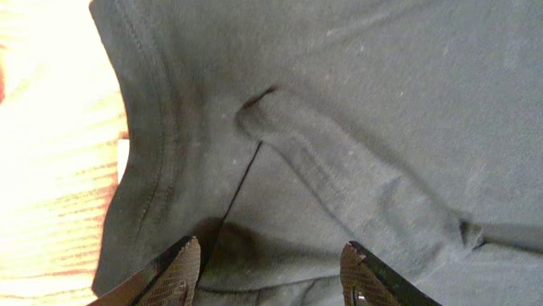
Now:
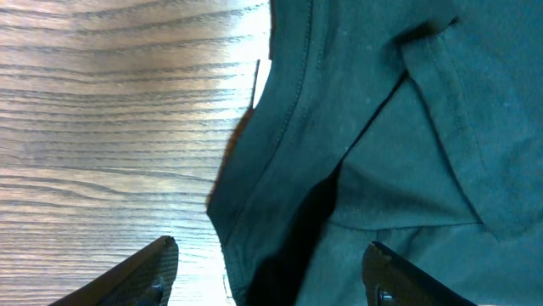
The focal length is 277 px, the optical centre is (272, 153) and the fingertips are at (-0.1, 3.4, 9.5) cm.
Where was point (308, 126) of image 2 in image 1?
[175, 194]
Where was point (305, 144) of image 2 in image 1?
[174, 212]
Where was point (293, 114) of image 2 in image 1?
[158, 185]
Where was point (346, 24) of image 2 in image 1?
[189, 101]
